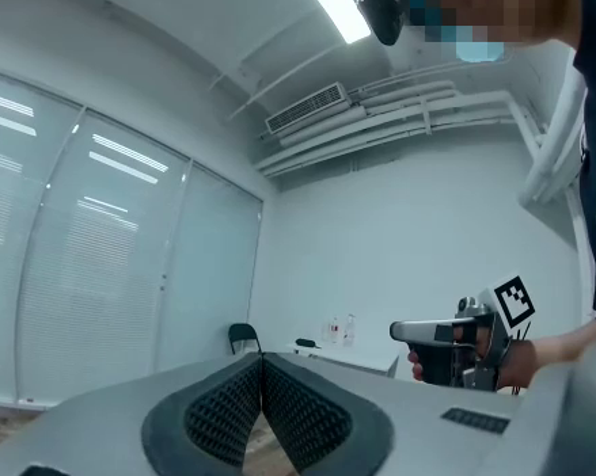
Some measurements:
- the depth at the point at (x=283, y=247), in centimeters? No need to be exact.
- about 267 centimeters
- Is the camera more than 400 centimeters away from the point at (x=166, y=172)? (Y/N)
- N
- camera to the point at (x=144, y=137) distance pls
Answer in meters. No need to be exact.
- about 1.49 meters
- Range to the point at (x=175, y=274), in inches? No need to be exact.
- about 65 inches
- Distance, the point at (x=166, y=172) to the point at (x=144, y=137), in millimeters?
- about 405 millimeters
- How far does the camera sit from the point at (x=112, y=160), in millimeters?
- about 1236 millimeters
